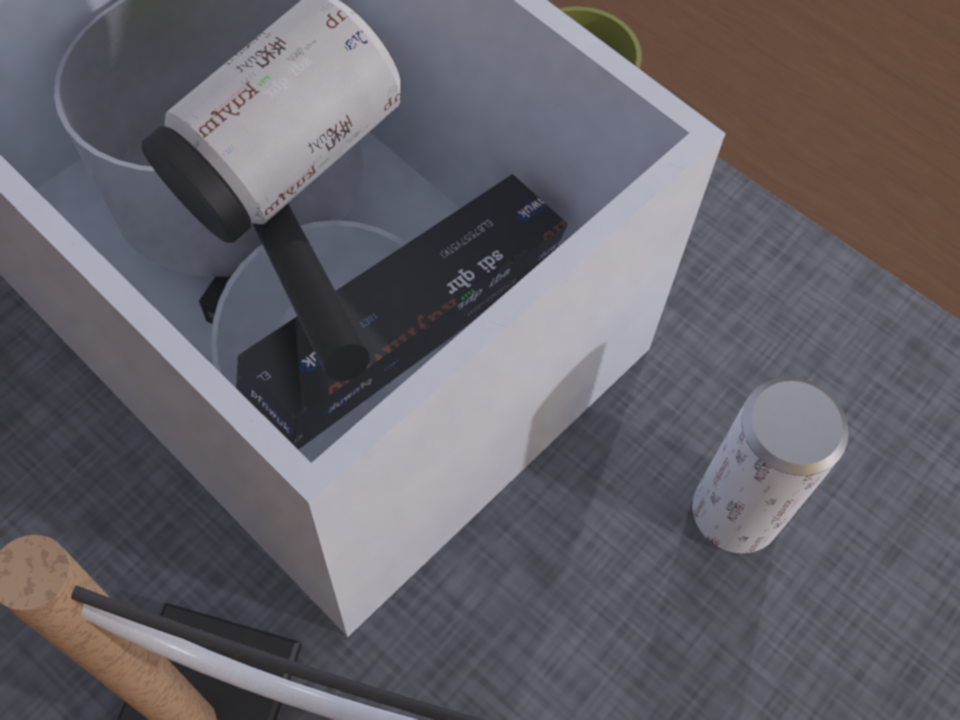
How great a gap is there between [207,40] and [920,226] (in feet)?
3.96

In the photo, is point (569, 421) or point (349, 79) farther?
point (569, 421)

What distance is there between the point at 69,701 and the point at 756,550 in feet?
1.29

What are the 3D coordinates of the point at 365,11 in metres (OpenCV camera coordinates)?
(-0.069, -0.210, 0.698)

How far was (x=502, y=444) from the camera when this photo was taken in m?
0.62

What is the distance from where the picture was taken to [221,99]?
1.804 feet

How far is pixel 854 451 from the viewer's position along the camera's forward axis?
71.3 cm

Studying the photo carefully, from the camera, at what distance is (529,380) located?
57.7cm

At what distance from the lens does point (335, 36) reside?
1.839 feet

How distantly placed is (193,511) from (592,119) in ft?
1.06

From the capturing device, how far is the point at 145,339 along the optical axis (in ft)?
1.60

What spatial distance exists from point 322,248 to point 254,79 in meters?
0.15

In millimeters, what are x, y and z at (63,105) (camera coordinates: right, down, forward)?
(-241, -147, 670)

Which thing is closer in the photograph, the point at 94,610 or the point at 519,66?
the point at 94,610

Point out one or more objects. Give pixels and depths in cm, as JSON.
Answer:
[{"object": "box", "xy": [404, 308], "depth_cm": 60.3}, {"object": "jar", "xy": [274, 117], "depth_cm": 55.1}]

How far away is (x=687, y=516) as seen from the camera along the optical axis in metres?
0.69

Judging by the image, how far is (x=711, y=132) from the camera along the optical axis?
54.4cm

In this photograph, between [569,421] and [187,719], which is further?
[569,421]
